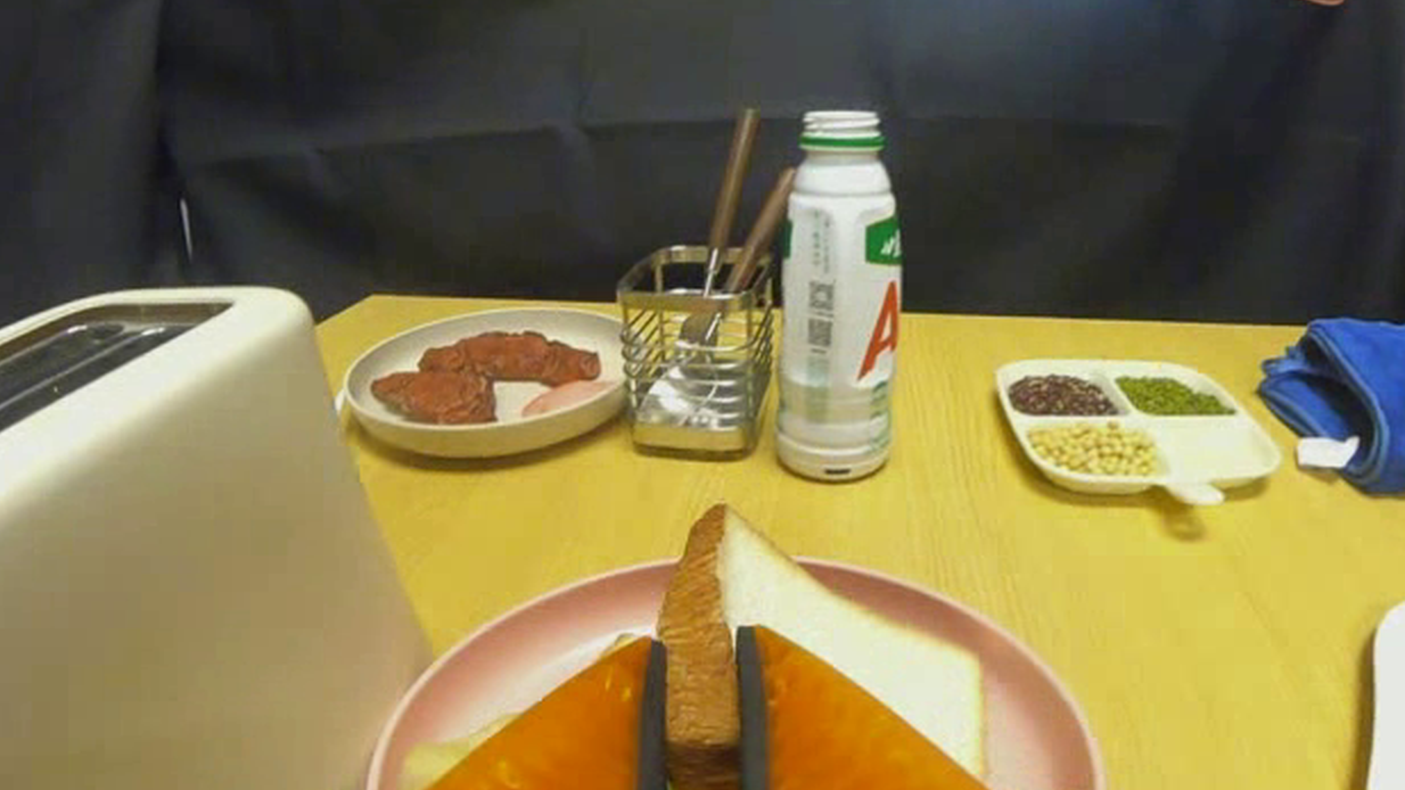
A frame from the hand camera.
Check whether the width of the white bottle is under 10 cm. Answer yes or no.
yes

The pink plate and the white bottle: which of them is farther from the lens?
the white bottle

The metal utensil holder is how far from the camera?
roughly 39.8 cm

